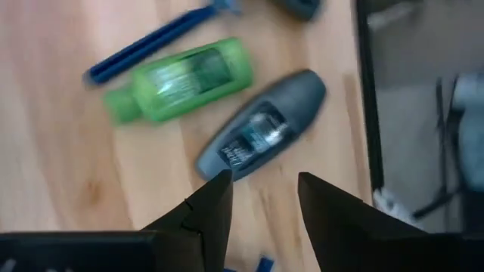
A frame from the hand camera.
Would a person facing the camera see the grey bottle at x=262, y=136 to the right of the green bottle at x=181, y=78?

No

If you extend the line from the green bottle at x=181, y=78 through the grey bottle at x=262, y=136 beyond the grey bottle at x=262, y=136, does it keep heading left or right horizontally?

Right

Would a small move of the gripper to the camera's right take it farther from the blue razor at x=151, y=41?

Yes

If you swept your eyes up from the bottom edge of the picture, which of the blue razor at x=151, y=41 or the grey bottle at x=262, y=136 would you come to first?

The grey bottle

